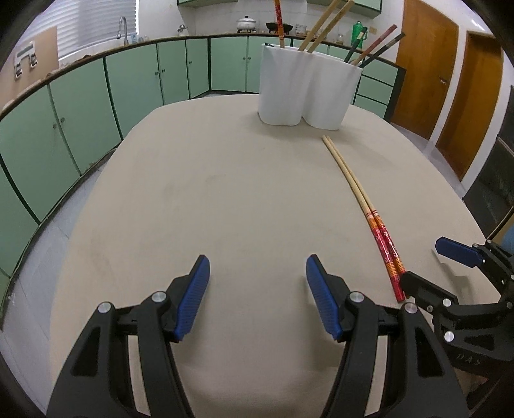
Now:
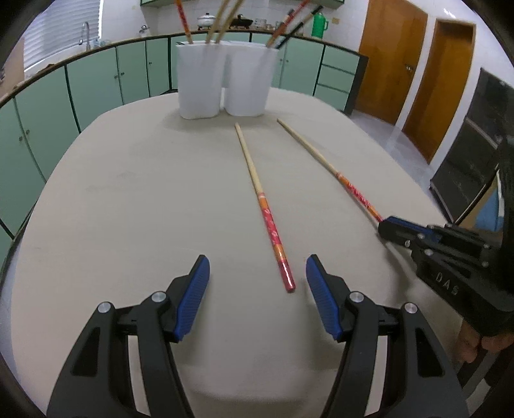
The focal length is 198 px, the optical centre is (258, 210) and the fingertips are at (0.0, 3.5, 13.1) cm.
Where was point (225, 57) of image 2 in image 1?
[314, 68]
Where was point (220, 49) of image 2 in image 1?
[312, 58]
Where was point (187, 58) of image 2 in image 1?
[280, 63]
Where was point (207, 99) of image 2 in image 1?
[292, 107]
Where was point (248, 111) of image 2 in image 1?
[327, 124]
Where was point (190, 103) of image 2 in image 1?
[275, 109]
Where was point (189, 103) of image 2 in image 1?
[274, 109]
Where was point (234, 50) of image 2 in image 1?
[324, 62]
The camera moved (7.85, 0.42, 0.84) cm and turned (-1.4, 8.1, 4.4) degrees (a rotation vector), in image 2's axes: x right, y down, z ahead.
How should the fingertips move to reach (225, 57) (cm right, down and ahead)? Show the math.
Same point in image 1: (314, 68)
Lens distortion: too large to triangulate
Depth: about 21.2 cm
Right of the camera: about -4.5 cm
Down from the camera: about -21.3 cm
Offset = (right, down, depth) - fingertips = (-4.5, -21.3, 21.2) - (0.0, 3.5, 13.1) = (-4.5, -24.8, 8.1) cm
Would the fingertips close on that exact spot? no
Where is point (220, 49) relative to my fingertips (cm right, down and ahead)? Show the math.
Same point in image 1: (312, 58)
Lens distortion: too large to triangulate
Depth: about 19.6 cm
Right of the camera: about -5.1 cm
Down from the camera: about -21.7 cm
Offset = (right, down, depth) - fingertips = (-5.1, -21.7, 19.6) - (0.0, 3.5, 13.1) = (-5.1, -25.2, 6.5) cm
Would the fingertips close on that exact spot? no
